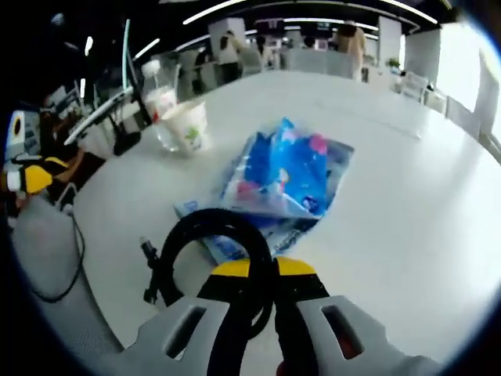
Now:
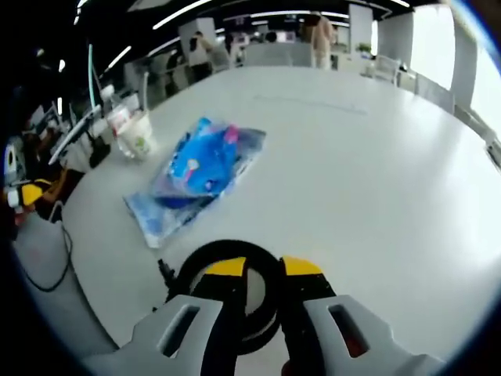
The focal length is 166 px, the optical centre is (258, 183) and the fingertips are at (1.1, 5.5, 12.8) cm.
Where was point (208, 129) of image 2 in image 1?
[291, 133]
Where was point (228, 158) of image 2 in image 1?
[321, 172]
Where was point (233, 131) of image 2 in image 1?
[321, 142]
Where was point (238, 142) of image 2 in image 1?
[327, 154]
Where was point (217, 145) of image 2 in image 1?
[304, 154]
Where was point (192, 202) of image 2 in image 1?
[282, 222]
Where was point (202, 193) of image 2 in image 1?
[302, 214]
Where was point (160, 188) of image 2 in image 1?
[236, 201]
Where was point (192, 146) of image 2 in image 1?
[279, 152]
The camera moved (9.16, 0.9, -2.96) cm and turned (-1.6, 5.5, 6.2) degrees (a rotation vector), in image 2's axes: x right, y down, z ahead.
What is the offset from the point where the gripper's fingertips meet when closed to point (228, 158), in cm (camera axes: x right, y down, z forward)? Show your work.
In image 1: (321, 172)
Lens distortion: small
Corrected for the turn = (321, 172) rotated by (1.6, -5.5, -6.2) degrees = (302, 162)
Disparity in x = 302 - 228 = 74 px
Pixels from centre = 302 - 258 = 44 px
Depth = (focal length * move right - pixels from centre * move ahead) / disparity = (166 * 9.16 - 44 * (-2.96)) / 74 = (1520.56 - (-130.24)) / 74 = 1650.8 / 74 = 22.3 cm
Right of the camera ≈ -4.2 cm
Down from the camera ≈ -3.5 cm
Offset = (right, down, depth) - fingertips = (-4.2, -3.5, 22.3) - (1.1, 5.5, 12.8) = (-5.3, -9.0, 9.5) cm
Would the fingertips close on that exact spot? no
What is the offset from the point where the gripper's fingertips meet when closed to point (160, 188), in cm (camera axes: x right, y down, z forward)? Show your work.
In image 1: (236, 201)
Lens distortion: too large to triangulate
Estimated depth ≈ 17.4 cm
Right of the camera ≈ -11.7 cm
Down from the camera ≈ 0.6 cm
Offset = (right, down, depth) - fingertips = (-11.7, 0.6, 17.4) - (1.1, 5.5, 12.8) = (-12.8, -4.9, 4.6) cm
Would the fingertips close on that exact spot? no
